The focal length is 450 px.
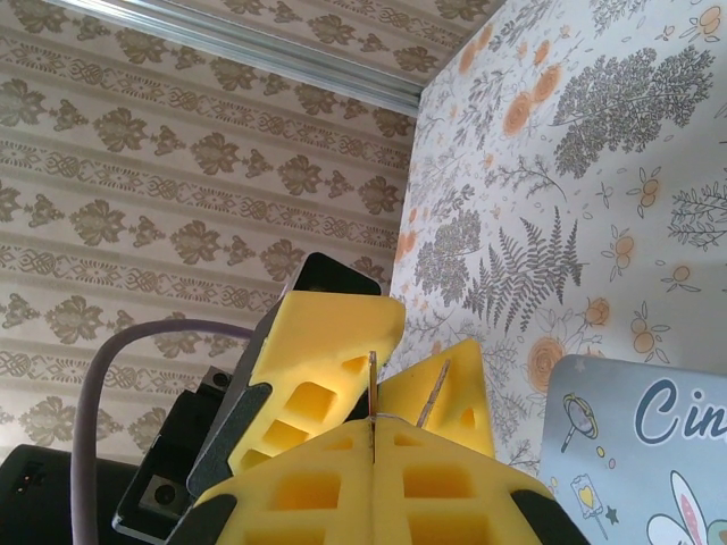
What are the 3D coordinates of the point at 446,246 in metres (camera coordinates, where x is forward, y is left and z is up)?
(0.506, -0.091, 0.029)

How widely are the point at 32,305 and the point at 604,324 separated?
2.270 ft

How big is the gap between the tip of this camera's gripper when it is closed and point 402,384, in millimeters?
57

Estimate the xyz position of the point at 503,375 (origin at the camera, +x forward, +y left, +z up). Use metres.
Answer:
(0.361, -0.112, -0.084)

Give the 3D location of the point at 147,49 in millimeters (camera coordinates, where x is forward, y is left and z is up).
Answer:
(665, 333, 338)

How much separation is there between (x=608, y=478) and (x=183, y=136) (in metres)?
0.691

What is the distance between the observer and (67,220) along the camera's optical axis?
0.622m

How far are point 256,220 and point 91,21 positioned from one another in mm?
374

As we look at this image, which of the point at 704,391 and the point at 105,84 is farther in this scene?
the point at 105,84

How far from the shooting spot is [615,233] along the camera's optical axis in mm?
280

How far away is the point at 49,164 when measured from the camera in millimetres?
619

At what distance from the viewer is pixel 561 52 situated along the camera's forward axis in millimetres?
369

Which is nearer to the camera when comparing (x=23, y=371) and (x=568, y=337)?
(x=568, y=337)

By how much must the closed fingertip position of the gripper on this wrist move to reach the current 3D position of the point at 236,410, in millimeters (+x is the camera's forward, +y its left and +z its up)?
(15, 33, 2)

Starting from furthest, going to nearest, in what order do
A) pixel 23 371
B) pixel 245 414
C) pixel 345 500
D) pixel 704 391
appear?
pixel 23 371
pixel 704 391
pixel 245 414
pixel 345 500

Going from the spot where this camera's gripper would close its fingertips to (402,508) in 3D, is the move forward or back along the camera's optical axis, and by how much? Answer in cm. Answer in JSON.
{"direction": "back", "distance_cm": 3.3}

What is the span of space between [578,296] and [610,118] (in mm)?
125

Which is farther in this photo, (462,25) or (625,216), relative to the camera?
(462,25)

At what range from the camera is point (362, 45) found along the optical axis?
67.9 cm

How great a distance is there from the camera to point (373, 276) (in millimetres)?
750

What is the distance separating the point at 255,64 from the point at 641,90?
1.948 ft

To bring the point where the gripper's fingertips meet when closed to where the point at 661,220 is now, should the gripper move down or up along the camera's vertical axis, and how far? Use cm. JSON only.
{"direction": "up", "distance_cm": 6.5}

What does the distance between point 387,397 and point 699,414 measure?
3.91 inches

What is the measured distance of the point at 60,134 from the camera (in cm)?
62.6

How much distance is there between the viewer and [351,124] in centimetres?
75.4

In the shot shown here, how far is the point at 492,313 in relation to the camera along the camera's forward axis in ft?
1.295

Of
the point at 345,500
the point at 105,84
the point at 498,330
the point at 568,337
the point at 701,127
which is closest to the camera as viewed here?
the point at 345,500
